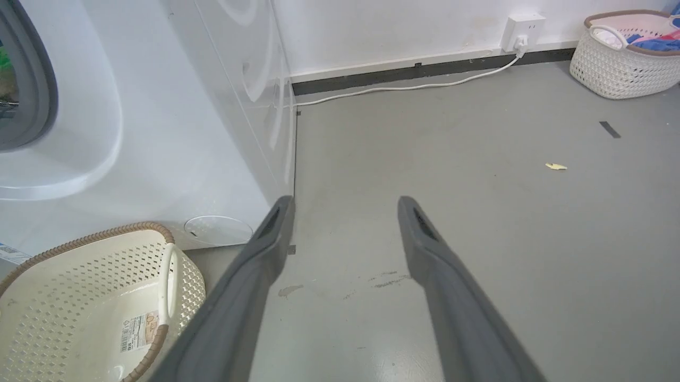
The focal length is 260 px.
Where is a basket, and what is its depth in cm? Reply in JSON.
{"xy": [102, 298], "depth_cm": 51.4}
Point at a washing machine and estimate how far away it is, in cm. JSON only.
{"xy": [147, 101], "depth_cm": 28.1}
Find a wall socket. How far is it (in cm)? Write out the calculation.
Position in the image: (525, 24)
Edges: (505, 27), (537, 38)
Apparent size = √((537 - 505)² + (38 - 27)²) = 34 px
True size ≈ 11.1 cm
Distance = focal length × true size / apparent size = 260 × 11.1 / 34 = 84.9 cm
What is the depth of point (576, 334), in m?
0.42
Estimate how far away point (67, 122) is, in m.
0.31
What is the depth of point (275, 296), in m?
0.51
